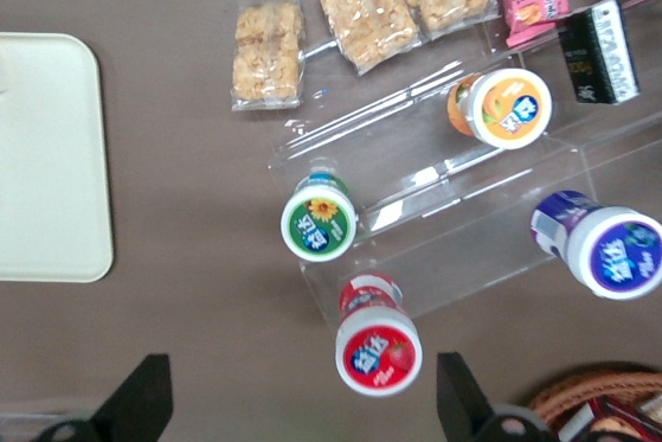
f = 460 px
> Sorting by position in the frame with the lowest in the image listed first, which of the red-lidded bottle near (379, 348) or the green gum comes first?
The red-lidded bottle.
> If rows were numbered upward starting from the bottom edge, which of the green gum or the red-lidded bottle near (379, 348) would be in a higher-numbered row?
The green gum.
